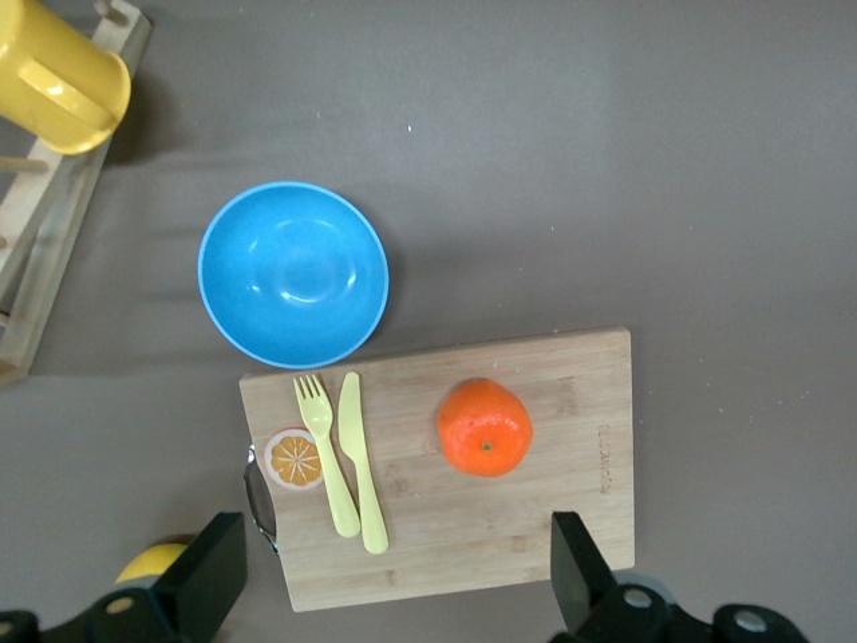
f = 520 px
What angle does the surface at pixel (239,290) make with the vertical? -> 42 deg
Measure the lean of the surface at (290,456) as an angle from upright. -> 86 deg
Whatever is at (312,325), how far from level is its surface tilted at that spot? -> 36 deg
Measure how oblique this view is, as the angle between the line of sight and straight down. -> 14 deg
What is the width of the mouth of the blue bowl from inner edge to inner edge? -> 12.4 centimetres
